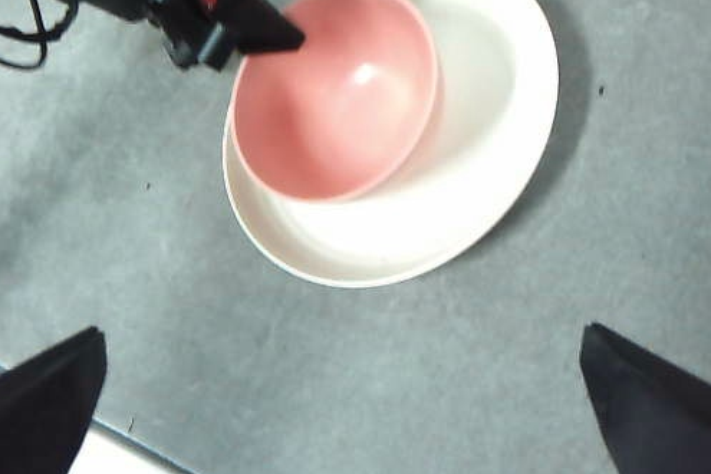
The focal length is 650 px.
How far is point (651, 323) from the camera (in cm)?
28.1
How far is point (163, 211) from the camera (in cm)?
44.1
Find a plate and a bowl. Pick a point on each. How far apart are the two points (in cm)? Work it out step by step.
Plate: at (476, 122), depth ≈ 34.8 cm
Bowl: at (333, 92), depth ≈ 39.1 cm
Difference across the image ≈ 8.0 cm
Depth difference = 39.1 - 34.8 = 4.3 cm
Total distance = sqrt(difference across the image^2 + depth difference^2) = sqrt(8.0^2 + 4.3^2) = 9.1 cm
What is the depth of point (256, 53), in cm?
36.1
